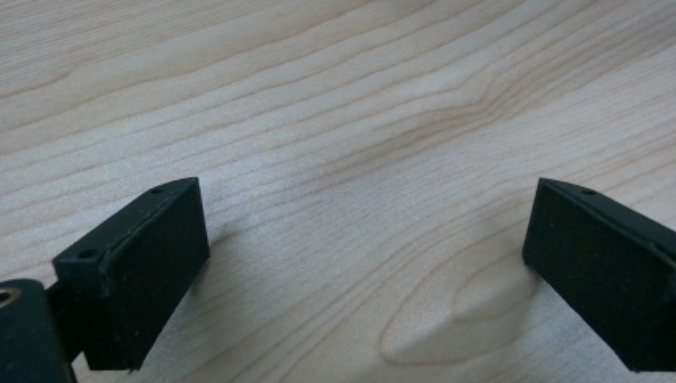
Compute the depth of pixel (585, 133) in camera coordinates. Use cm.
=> 11.4 cm.
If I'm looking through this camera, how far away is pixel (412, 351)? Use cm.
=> 8.6 cm.
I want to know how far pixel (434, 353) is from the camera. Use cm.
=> 8.6 cm.
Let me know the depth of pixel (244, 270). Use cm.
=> 9.5 cm.
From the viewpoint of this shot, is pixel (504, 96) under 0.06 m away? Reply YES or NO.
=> NO.
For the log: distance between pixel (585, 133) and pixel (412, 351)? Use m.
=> 0.092 m.
